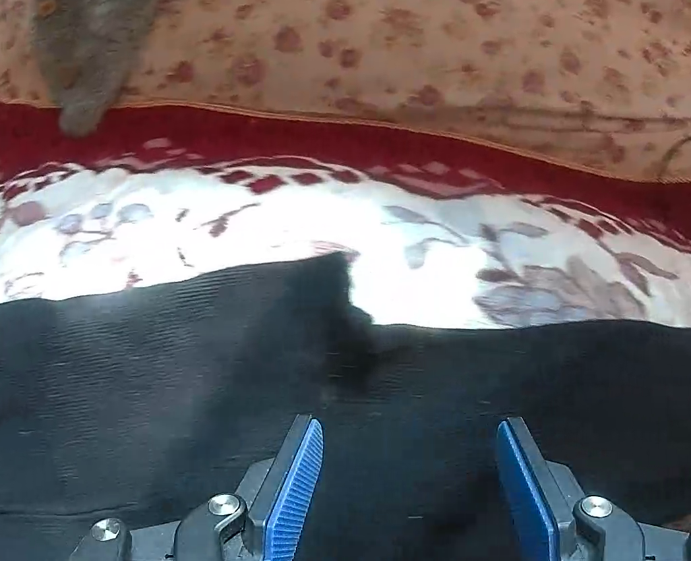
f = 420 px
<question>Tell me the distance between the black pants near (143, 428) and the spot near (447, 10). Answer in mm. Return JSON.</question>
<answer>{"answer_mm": 450}</answer>
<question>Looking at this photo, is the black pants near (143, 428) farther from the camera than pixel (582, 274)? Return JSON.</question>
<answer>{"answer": false}</answer>
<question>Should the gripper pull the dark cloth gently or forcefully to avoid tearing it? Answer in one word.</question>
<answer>Gently</answer>
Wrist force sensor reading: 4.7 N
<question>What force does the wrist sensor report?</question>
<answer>4.7 N</answer>
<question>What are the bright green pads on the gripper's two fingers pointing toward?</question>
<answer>The pads are blue, not green, and they point toward the dark cloth.</answer>
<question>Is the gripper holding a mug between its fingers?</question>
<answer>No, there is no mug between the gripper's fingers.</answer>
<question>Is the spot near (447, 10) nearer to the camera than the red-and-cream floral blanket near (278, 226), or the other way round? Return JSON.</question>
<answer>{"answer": "red-and-cream floral blanket"}</answer>
